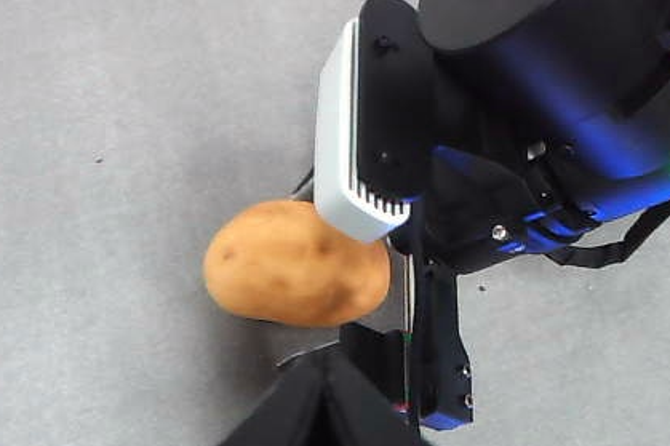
Q1. Project the fingertip-to-potato vector onto the approach axis: how long is it in cm?
A1. Approx. 17.0 cm.

Q2. Align with the potato: left or right?
A2. Left.

